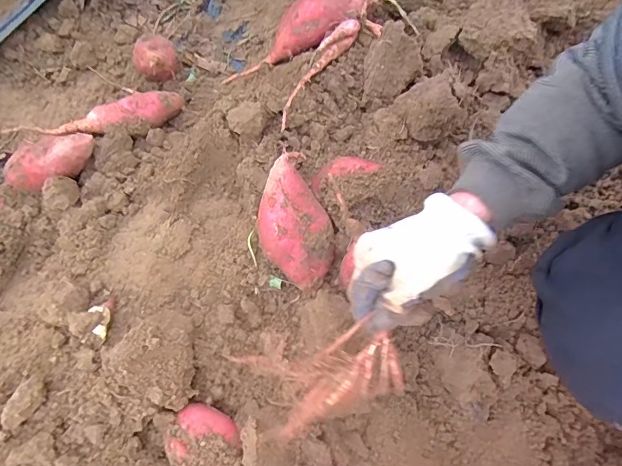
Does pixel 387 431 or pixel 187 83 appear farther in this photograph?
pixel 187 83

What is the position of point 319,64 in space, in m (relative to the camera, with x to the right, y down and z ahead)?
(0.012, -0.227, 0.572)

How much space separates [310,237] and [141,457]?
301 millimetres

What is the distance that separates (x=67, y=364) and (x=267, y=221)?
289 mm

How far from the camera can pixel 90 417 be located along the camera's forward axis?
0.460 metres

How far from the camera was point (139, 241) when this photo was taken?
589 millimetres

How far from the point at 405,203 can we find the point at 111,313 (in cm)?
38.9

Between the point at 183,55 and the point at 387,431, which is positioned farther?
the point at 183,55

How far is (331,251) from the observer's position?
0.511 m

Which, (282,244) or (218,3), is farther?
(218,3)

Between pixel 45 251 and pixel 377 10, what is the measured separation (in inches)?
24.78

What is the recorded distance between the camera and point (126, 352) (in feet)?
1.486

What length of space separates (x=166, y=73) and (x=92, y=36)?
0.188 meters

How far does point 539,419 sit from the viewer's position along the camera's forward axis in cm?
49.1

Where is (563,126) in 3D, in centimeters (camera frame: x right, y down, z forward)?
(19.1, -8.0, 32.2)

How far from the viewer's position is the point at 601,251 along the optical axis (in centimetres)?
27.0

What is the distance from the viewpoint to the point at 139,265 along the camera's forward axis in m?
0.565

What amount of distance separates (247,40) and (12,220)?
1.645ft

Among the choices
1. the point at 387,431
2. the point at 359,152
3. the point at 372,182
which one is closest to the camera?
the point at 387,431

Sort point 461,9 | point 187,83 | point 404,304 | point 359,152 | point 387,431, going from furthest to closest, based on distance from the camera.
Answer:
point 187,83, point 461,9, point 359,152, point 387,431, point 404,304

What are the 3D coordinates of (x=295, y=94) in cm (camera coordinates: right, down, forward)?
(-2.1, -18.2, 55.8)

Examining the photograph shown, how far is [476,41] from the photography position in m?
0.555

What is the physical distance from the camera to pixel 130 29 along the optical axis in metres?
0.795
